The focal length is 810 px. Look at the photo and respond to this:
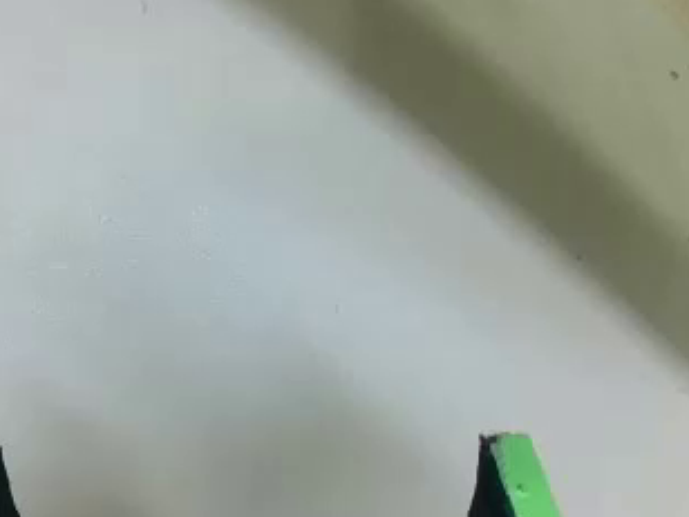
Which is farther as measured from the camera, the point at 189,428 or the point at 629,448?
the point at 629,448

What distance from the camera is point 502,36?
27.1 cm

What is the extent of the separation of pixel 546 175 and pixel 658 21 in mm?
84

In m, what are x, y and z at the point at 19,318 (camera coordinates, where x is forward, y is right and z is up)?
(0.225, -0.095, -0.018)

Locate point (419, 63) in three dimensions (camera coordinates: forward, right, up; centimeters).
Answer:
(26.2, 2.6, 6.4)

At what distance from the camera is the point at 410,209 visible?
0.258m

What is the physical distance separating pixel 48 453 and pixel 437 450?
0.399 feet

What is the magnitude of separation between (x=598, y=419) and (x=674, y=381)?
0.036 meters

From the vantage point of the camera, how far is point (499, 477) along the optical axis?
4.90 inches

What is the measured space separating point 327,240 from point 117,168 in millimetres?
68

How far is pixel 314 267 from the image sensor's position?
0.816 ft

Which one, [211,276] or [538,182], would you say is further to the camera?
[538,182]

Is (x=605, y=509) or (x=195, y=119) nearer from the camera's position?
(x=195, y=119)

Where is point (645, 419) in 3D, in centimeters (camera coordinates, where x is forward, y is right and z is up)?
(27.7, 11.0, -5.7)

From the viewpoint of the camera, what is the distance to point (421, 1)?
10.40 inches

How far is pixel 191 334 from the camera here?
9.37 inches

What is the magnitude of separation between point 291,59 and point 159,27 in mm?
43

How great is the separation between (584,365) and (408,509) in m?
0.078

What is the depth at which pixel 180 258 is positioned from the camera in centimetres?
23.9

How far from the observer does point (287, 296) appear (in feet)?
0.808

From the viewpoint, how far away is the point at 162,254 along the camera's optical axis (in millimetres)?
237
